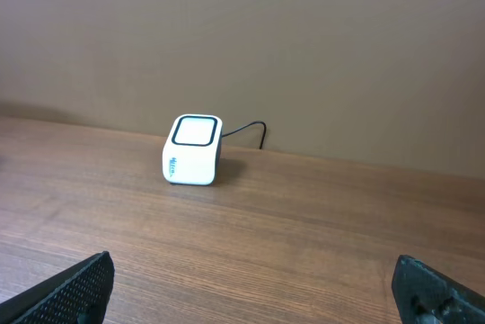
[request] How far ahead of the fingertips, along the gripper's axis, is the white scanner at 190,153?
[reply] Around 37.1 cm
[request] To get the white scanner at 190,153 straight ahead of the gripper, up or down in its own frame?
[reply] Down
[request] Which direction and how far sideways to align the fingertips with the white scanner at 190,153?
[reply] 10.6 cm to the left
